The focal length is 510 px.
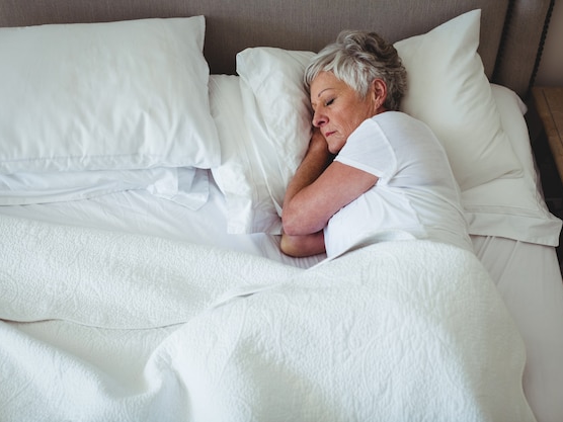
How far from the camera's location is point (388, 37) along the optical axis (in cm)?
152

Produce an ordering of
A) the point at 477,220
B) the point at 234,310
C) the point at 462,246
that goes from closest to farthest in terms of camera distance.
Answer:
the point at 234,310, the point at 462,246, the point at 477,220

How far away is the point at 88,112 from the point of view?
1239mm

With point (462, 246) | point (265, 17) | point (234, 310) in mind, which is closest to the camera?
point (234, 310)

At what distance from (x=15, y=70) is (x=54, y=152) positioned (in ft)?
0.73

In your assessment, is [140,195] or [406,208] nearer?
[406,208]

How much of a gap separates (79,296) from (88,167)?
364 mm

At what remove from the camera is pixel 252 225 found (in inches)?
49.3

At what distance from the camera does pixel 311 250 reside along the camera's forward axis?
125 centimetres

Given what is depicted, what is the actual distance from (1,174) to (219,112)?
1.81 feet

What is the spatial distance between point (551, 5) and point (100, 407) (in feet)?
5.13

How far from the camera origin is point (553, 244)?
1227 mm

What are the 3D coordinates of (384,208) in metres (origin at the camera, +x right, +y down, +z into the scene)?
(0.22, 0.00, 1.10)

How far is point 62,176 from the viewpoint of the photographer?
129 cm

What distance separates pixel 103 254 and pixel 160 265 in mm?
122

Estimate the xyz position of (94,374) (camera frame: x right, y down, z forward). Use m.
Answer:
(-0.31, 0.27, 0.87)

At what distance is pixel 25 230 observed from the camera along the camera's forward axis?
3.66 feet

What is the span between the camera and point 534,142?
1.68 metres

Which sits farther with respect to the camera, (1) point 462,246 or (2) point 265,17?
(2) point 265,17

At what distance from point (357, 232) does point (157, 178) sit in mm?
550

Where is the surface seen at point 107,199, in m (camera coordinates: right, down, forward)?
(-0.44, -0.03, 1.32)

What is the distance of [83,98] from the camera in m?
1.24

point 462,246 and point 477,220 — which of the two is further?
point 477,220
